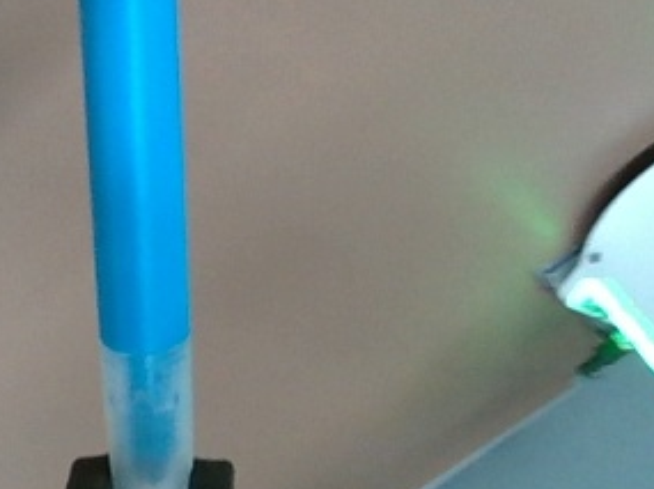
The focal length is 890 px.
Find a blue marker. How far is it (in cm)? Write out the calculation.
Position in the image: (129, 67)
Edges: (85, 130), (184, 126)
Span in pixels = √((184 − 85)² + (130 − 126)²) = 99 px
True span ≈ 1.5 cm
Depth = focal length × true span / span in pixels = 890 × 1.5 / 99 = 13.5 cm
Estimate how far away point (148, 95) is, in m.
0.129
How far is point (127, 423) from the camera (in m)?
0.145
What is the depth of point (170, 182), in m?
0.135
